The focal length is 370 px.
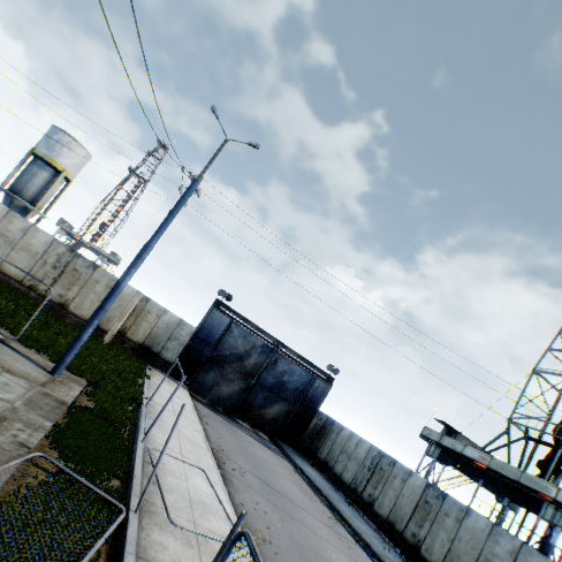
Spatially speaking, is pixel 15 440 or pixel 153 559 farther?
pixel 15 440

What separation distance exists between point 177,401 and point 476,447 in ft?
86.6

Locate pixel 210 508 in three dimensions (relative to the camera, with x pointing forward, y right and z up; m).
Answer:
(8.74, -1.77, -5.72)

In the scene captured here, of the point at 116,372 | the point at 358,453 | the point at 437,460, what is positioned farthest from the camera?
the point at 437,460

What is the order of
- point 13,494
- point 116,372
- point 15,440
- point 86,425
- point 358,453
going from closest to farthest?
1. point 13,494
2. point 15,440
3. point 86,425
4. point 116,372
5. point 358,453

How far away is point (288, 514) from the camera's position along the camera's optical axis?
12492 millimetres

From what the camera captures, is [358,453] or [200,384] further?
[200,384]

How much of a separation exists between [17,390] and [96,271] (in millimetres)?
12521

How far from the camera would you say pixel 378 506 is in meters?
18.7

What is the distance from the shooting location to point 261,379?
86.3 feet

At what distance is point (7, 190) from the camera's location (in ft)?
112

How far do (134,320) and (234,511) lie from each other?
1690 cm

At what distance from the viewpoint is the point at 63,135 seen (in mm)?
35899

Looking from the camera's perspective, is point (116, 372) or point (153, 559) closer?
point (153, 559)

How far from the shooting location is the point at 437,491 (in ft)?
54.5

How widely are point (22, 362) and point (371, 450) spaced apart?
18.9 meters

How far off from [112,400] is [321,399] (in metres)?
18.7

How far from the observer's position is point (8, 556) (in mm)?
4161

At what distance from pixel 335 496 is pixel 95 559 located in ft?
55.4

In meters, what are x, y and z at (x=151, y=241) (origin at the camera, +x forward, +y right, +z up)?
(12.33, -4.29, 1.24)

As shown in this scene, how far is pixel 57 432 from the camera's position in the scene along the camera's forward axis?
26.3 ft

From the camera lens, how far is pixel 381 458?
20.6m

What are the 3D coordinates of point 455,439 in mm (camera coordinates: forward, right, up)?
(29687, 14509, -13306)
